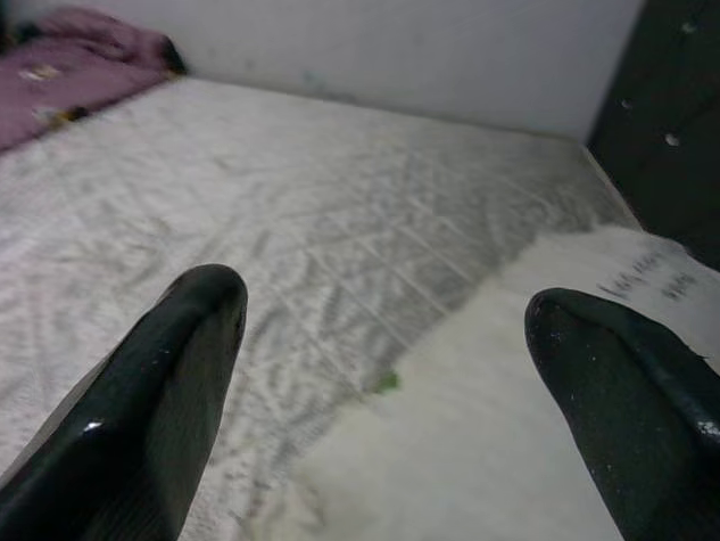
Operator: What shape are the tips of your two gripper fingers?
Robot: Rounded
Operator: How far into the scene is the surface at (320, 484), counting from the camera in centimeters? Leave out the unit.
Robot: 36.5
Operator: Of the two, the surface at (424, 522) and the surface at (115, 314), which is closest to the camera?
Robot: surface at (424, 522)
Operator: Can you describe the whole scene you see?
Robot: My two dark gripper fingers are in the foreground, over a pale quilted surface with a whitish piece of material lying on the right. A folded purplish-pink cloth is at the far left, and a dark panel with shiny studs stands at the right. A plain light grey wall is behind everything.
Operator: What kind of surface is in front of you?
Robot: It is a pale, wrinkled, quilted-looking surface, like a mattress or bed cover.
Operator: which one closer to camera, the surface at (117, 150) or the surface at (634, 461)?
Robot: surface at (634, 461)
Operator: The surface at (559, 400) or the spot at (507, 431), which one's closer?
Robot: surface at (559, 400)
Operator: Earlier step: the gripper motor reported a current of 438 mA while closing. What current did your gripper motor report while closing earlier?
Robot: 438 mA
